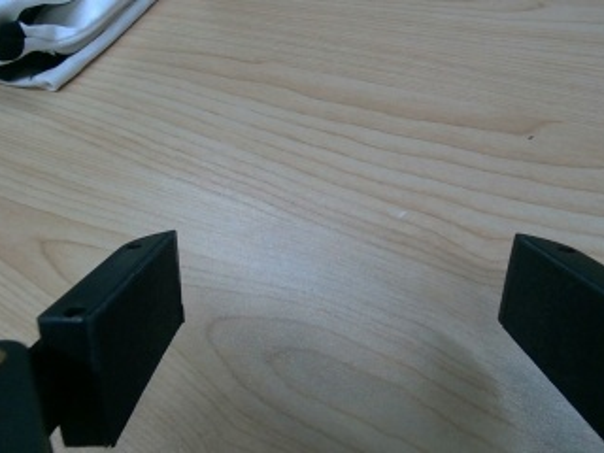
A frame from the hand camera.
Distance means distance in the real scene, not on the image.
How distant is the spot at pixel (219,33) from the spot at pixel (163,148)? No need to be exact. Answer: I get 9 cm.
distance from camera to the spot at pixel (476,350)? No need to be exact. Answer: Depth: 11 cm.
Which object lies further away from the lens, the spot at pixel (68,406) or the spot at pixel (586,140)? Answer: Looks like the spot at pixel (586,140).
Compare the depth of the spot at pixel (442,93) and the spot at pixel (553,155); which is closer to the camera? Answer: Looks like the spot at pixel (553,155).
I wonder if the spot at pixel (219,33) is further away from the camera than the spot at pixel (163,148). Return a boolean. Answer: True
